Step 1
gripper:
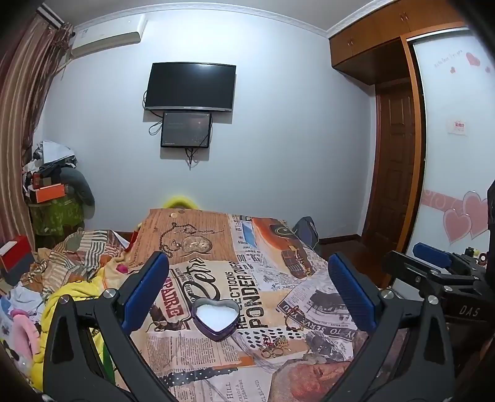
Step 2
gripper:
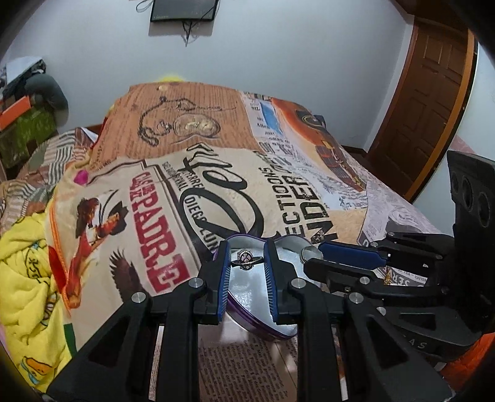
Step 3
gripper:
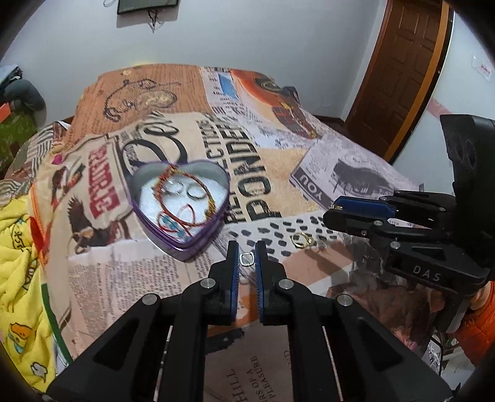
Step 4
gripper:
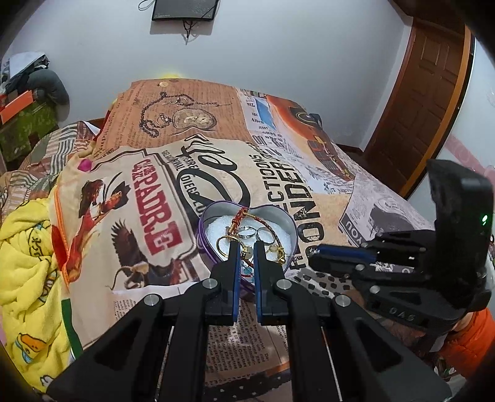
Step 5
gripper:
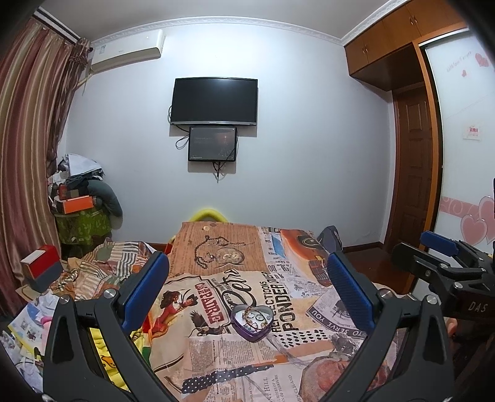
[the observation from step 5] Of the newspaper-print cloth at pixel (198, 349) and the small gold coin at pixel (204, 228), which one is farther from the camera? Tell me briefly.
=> Farther: the small gold coin
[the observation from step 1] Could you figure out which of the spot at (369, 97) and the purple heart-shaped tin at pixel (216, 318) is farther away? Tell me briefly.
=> The spot at (369, 97) is further.
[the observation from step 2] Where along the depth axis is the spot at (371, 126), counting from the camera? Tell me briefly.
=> Roughly 6 ft.
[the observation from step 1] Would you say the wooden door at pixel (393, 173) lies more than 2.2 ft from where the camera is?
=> Yes.
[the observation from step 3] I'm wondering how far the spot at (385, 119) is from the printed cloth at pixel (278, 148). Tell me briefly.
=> 6 ft
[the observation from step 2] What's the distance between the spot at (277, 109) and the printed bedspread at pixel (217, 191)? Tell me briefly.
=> It's about 2 ft.
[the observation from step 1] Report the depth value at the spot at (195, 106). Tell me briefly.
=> Approximately 4 ft.
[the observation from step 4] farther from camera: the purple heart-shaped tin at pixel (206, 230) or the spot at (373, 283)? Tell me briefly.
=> Looks like the purple heart-shaped tin at pixel (206, 230).
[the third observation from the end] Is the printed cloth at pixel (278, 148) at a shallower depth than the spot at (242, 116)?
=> Yes.
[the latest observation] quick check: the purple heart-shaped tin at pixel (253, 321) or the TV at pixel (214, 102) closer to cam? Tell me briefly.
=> The purple heart-shaped tin is closer to the camera.
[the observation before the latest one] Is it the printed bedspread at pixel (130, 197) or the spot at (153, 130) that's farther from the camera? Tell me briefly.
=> The spot at (153, 130), it's more distant.
